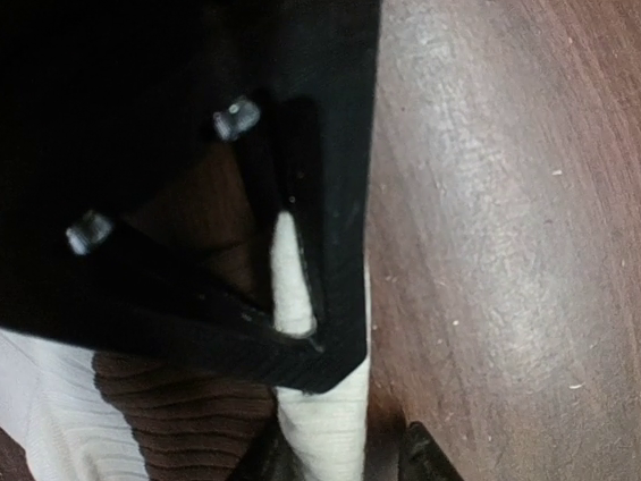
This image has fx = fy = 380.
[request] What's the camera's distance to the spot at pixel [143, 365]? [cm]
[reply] Close to 9.6cm.
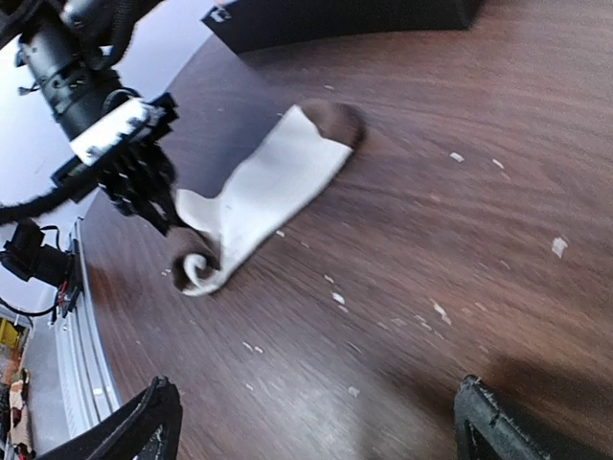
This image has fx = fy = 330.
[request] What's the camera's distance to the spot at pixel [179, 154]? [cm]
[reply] Close to 35.9cm.
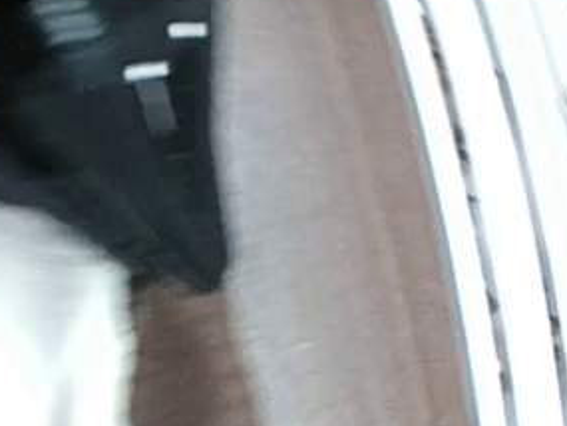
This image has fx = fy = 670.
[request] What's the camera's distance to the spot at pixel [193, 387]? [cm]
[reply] Close to 17.6cm.
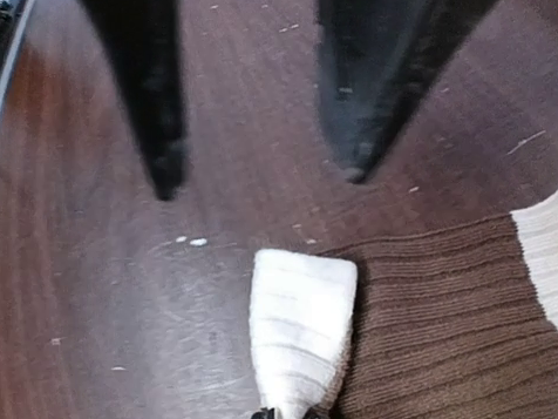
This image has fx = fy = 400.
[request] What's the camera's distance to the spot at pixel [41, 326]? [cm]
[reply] Close to 13.5cm.
